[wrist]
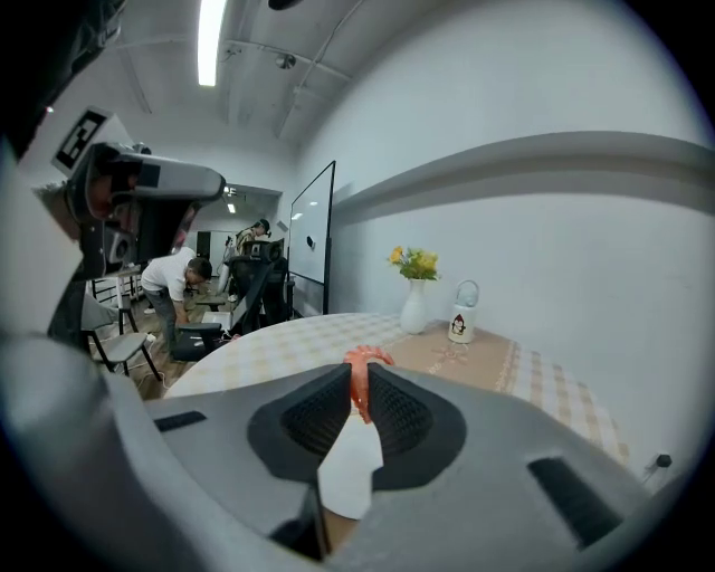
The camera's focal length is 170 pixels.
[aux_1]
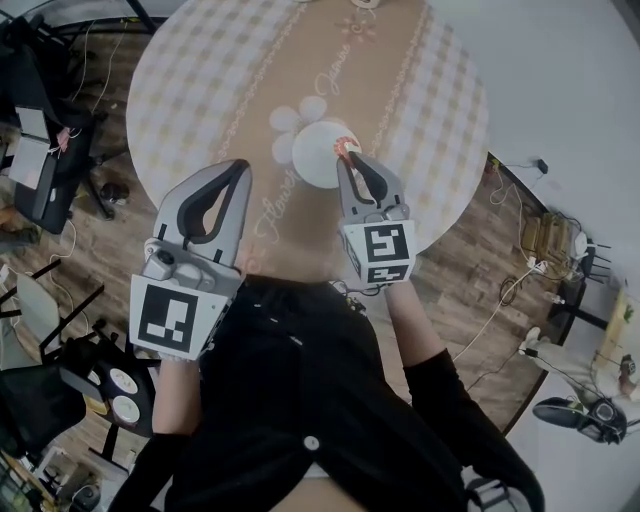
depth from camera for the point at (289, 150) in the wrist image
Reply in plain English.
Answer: Relative to the camera, the point at (289, 150) in the wrist image sits at a depth of 249.4 centimeters.
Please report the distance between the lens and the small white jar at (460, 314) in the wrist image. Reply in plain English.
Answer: The picture puts the small white jar at (460, 314) in the wrist image at a depth of 50.0 centimeters.
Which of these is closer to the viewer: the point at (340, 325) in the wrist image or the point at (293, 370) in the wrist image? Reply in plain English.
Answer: Depth-wise, of the point at (340, 325) in the wrist image and the point at (293, 370) in the wrist image, the nearer is the point at (293, 370) in the wrist image.
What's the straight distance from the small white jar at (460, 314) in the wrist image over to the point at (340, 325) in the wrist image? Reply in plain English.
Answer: Measured point to point, the small white jar at (460, 314) in the wrist image and the point at (340, 325) in the wrist image are 43.9 centimeters apart.
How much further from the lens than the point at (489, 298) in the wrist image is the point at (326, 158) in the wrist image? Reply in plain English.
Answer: The distance from the camera to the point at (326, 158) in the wrist image exceeds that to the point at (489, 298) in the wrist image by 93.7 centimeters.
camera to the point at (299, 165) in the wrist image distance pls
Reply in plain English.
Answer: The depth of the point at (299, 165) in the wrist image is 241.3 centimeters.
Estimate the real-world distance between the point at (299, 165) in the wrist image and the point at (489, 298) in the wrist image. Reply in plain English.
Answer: The point at (299, 165) in the wrist image and the point at (489, 298) in the wrist image sit about 311.5 centimeters from each other.
